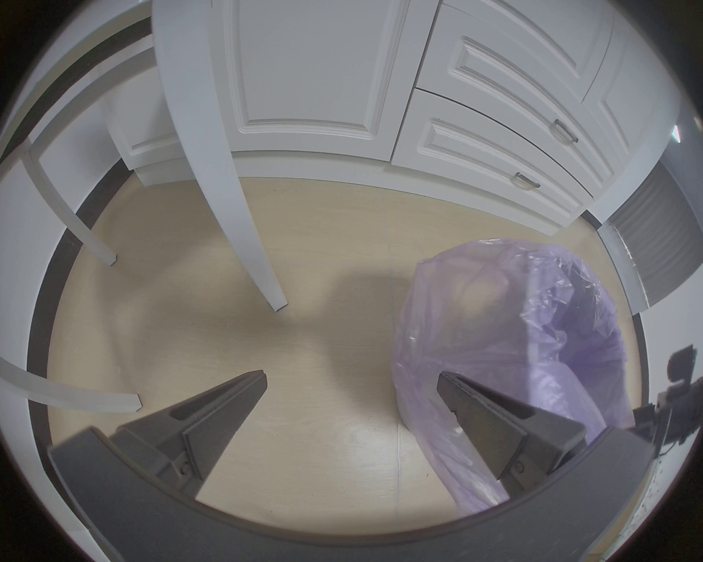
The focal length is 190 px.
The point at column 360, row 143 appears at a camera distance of 14 inches.
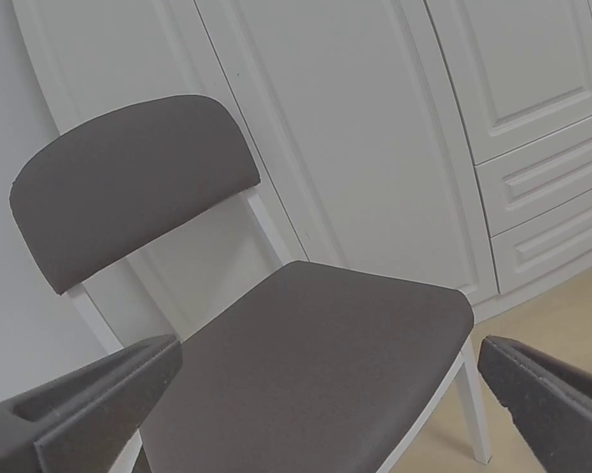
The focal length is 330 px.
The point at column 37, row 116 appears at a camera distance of 31 inches.
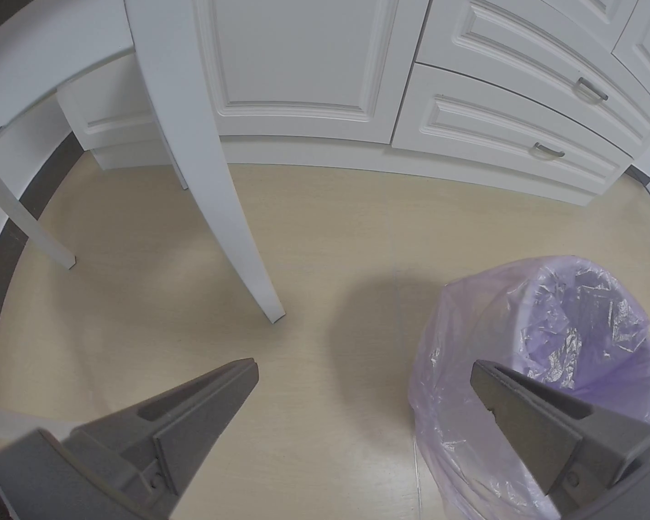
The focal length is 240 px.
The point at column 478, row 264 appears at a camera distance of 16 inches.
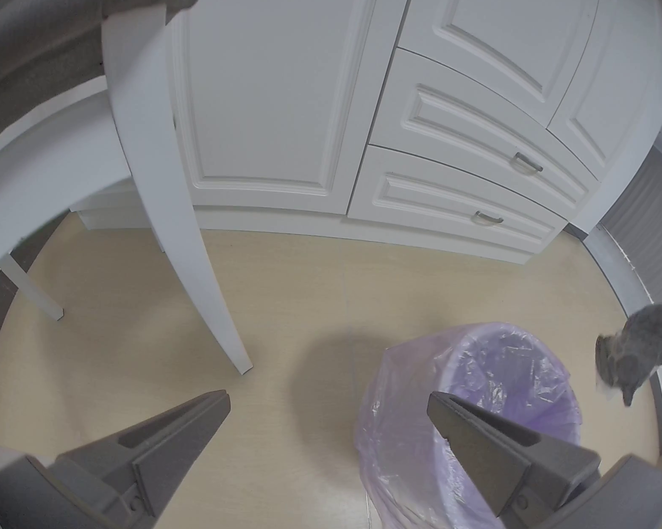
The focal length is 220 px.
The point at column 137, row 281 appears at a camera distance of 16 inches.
